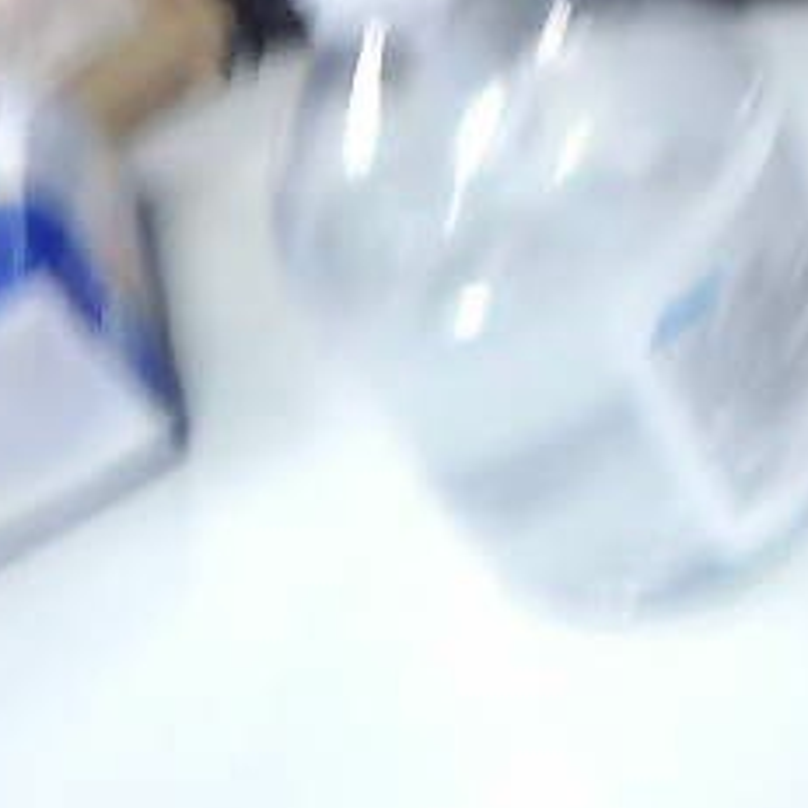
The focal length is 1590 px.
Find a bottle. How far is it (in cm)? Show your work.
Position in the image: (547, 222)
Opposite edges: (283, 244), (720, 7)
Apparent size = √((720 - 283)² + (244 - 7)²) = 497 px
Real size ≈ 7.6 cm
Depth = focal length · real size / apparent size = 1590 · 7.6 / 497 = 24.3 cm
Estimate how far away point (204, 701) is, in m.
0.308
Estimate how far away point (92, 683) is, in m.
0.327
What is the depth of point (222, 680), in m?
0.311
